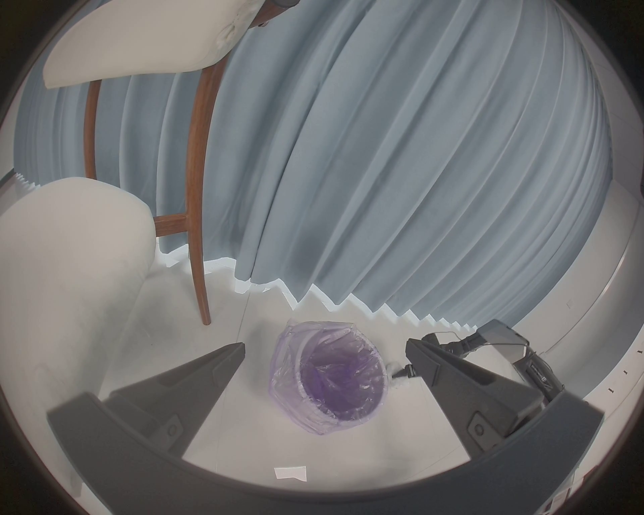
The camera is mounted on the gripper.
Query: How far does the surface at (201, 204) lie from the point of view of this shot? Tell me briefly.
Result: About 24.5 centimeters.
Query: Camera-to-surface at (212, 230) range? Tell me briefly.
Result: Roughly 53.7 centimeters.
Query: What depth does the camera see the surface at (280, 253) at? Answer in a sentence.
Result: I'd estimate 62.0 centimeters.
Query: The surface at (312, 212) vs the surface at (334, 101): how much deeper into the scene is the first? Answer in a sentence.
Result: It's 24.6 centimeters farther away.
